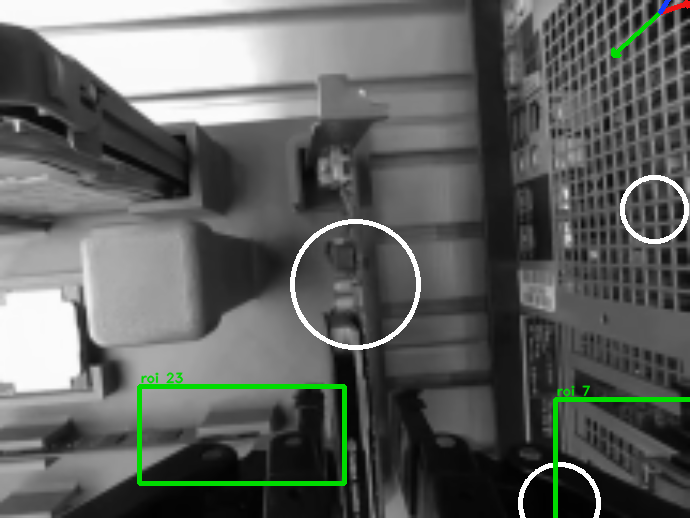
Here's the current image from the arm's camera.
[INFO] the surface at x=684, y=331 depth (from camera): 13.0 cm
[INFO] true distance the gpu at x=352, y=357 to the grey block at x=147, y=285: 8.8 cm
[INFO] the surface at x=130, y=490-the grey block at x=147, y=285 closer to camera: the surface at x=130, y=490
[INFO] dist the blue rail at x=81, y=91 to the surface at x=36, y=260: 16.3 cm
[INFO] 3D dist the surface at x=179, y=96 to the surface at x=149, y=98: 1.7 cm
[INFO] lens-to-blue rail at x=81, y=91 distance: 11.9 cm
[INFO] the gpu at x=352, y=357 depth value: 17.4 cm
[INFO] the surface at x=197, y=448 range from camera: 10.2 cm
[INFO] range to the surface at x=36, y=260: 24.4 cm
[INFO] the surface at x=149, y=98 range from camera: 25.3 cm
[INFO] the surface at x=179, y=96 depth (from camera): 25.3 cm
